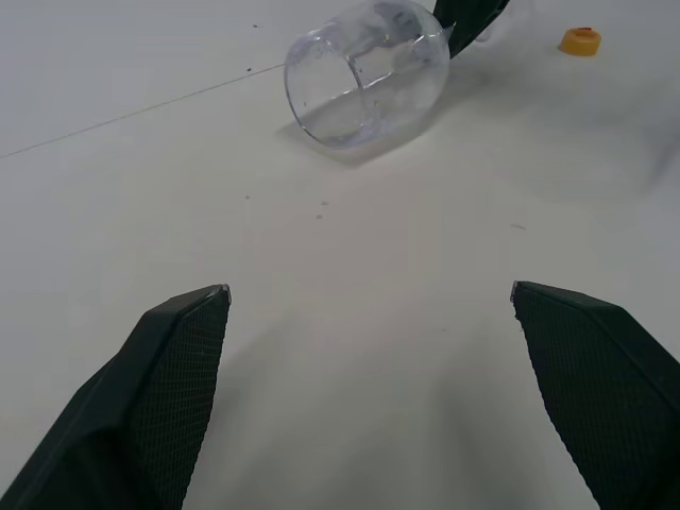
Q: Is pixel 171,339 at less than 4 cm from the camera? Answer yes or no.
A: No.
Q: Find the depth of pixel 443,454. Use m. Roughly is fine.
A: 0.12 m.
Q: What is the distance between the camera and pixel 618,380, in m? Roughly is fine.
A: 0.07 m.
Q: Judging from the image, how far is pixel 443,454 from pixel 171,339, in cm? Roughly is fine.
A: 9 cm.
